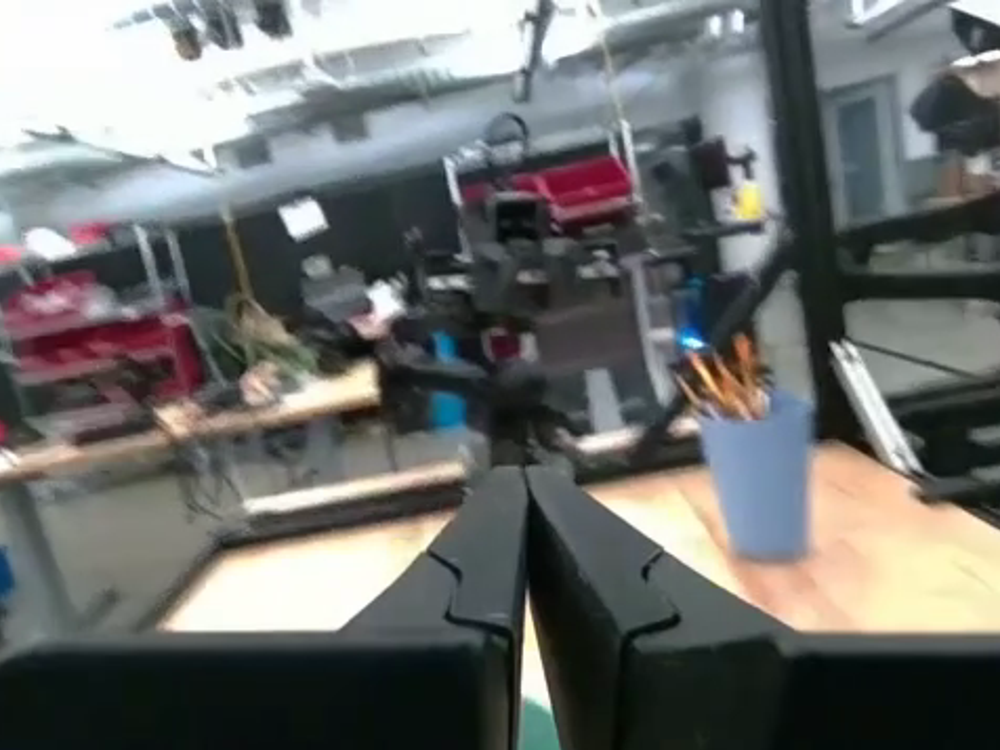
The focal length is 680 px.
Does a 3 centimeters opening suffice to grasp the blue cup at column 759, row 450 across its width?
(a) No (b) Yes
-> a
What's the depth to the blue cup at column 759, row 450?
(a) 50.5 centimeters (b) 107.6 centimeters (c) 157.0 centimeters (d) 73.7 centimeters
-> a
